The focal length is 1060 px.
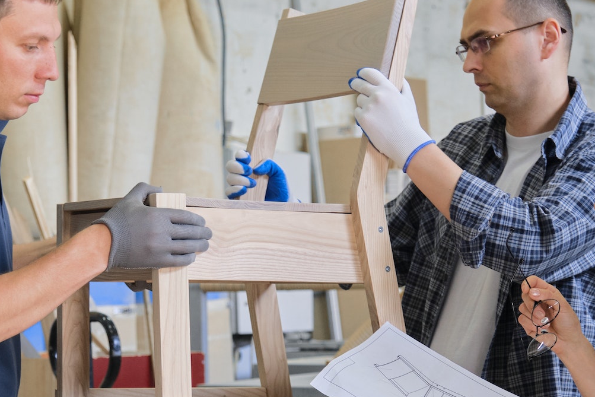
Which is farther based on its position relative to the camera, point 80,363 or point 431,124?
point 431,124

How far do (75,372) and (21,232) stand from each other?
2.37m

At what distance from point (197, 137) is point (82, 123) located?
56 cm

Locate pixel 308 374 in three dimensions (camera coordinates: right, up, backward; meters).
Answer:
(0.04, -0.62, -3.73)

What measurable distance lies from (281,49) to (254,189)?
26 centimetres

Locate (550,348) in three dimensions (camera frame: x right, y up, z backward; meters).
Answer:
(0.38, -0.23, -1.59)

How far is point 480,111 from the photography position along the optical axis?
6.83m

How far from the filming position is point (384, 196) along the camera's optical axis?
1737 millimetres

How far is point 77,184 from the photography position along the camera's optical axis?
4636mm

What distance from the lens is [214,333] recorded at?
5.01m

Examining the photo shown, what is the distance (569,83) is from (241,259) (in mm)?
824

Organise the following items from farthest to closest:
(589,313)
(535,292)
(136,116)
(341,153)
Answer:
(341,153) > (136,116) > (589,313) > (535,292)

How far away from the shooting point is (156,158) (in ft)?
16.3

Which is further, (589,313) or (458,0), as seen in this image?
(458,0)

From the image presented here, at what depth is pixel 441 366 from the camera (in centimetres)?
153

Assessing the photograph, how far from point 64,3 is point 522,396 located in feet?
11.8

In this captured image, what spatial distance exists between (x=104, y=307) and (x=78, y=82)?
1.00 meters

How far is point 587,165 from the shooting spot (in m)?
1.84

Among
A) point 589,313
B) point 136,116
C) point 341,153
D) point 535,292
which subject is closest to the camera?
point 535,292

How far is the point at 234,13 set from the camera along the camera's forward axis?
19.0ft

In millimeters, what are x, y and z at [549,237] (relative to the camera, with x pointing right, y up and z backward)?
(407, -62, -1705)

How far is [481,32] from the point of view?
2.01m

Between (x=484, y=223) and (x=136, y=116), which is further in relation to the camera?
(x=136, y=116)
